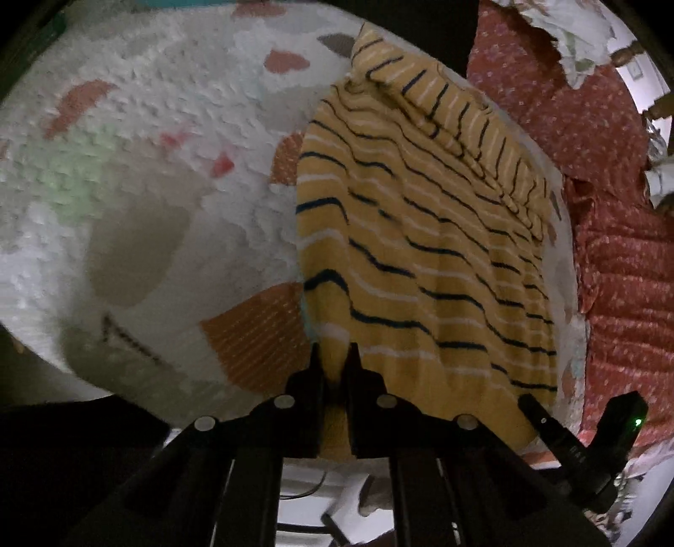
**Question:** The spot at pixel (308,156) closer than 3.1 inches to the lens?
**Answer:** No

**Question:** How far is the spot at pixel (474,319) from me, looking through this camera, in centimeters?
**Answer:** The camera is 20.1 centimeters from the spot at pixel (474,319).

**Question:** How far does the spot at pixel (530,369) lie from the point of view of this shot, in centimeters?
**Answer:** Close to 22.0 centimeters.

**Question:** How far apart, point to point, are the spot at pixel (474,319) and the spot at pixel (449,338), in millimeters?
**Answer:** Straight line: 32 millimeters.

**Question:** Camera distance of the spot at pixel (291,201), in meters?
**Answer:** The spot at pixel (291,201) sits about 0.182 meters away.

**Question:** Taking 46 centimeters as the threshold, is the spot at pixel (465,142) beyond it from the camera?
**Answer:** No

